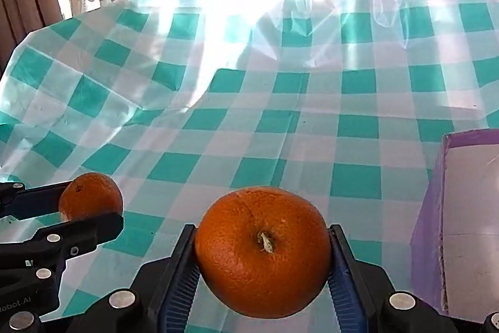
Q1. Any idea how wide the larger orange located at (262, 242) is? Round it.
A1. In reality, the larger orange located at (262, 242) is 0.04 metres wide.

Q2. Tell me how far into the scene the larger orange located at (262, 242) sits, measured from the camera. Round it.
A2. The larger orange located at (262, 242) has a depth from the camera of 0.09 metres.

